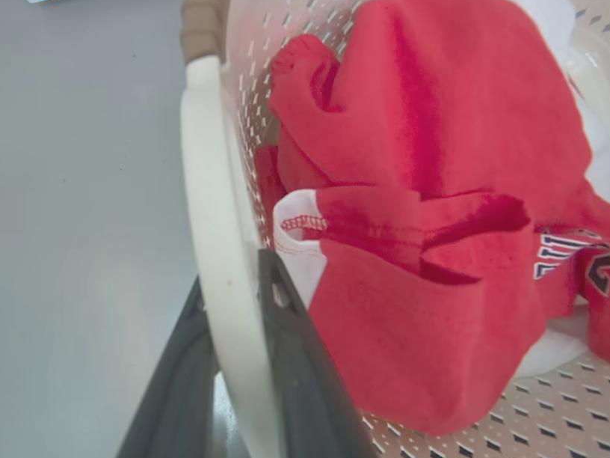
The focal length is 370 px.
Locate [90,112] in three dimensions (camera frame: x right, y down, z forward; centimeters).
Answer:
(-13.2, -7.2, 20.3)

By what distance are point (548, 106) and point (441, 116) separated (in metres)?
0.05

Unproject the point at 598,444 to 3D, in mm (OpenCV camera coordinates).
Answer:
(127, 94, 176)

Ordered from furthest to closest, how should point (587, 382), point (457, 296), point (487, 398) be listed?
1. point (587, 382)
2. point (487, 398)
3. point (457, 296)

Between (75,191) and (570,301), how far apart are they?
11.01 inches

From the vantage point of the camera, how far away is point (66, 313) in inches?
8.18

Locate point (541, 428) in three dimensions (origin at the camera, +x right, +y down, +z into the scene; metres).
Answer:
(0.109, 0.093, 0.188)

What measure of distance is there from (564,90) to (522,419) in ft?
0.50

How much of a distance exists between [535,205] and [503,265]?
4.5 centimetres

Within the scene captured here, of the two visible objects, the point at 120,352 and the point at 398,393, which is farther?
the point at 120,352

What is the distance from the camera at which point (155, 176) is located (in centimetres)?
21.1

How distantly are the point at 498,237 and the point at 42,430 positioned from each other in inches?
10.64

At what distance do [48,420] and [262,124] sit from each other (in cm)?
22.3

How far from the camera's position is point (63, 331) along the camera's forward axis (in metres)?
0.21

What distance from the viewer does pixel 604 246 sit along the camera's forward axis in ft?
0.60

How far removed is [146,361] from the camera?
0.22 m

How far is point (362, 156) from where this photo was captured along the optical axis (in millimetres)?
137

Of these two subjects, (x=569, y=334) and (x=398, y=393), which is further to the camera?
(x=569, y=334)

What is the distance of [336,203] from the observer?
128mm

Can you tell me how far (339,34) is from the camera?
0.16 m

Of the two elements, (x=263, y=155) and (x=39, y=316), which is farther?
(x=39, y=316)

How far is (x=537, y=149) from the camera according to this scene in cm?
16.6

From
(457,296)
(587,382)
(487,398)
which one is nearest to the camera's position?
(457,296)
